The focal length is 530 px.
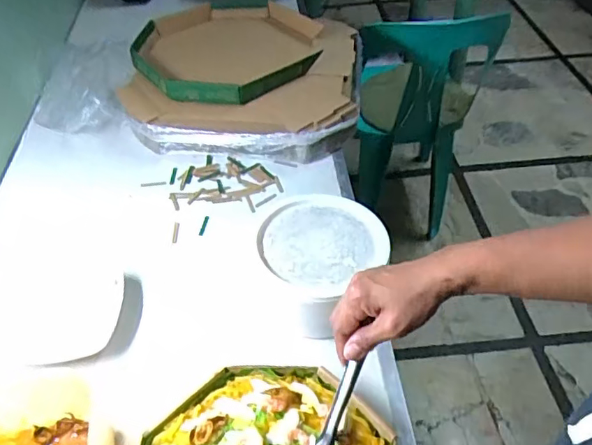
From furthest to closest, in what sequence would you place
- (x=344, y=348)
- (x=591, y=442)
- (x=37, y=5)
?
(x=37, y=5) → (x=344, y=348) → (x=591, y=442)

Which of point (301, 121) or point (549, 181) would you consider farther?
point (549, 181)

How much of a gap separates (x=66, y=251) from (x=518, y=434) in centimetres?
109.2

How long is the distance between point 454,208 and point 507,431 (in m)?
0.710

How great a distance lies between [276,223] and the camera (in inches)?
26.03

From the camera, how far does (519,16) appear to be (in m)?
2.461

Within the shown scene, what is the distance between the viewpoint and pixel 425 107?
1392 mm

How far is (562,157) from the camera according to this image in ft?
6.255

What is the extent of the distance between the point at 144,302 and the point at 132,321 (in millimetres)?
35

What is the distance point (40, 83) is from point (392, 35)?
0.769 m

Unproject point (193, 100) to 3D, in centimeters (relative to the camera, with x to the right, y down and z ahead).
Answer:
(-17.6, -20.9, 90.0)

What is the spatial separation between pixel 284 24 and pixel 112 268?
0.627 m

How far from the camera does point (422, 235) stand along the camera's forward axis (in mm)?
1630

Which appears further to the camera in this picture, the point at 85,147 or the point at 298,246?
the point at 85,147

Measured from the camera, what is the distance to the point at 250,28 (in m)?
1.092

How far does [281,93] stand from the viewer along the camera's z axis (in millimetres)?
905

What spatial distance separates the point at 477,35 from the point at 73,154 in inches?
35.76

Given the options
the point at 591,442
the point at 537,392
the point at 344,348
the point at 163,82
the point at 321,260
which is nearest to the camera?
the point at 591,442

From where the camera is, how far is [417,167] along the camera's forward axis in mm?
1919

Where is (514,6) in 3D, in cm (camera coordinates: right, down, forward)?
(104.3, -103.2, 252.6)

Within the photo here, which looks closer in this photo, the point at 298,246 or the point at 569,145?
the point at 298,246

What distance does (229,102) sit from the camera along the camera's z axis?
0.890 m

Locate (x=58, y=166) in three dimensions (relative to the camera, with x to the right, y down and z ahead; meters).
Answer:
(-0.410, -0.097, 0.907)
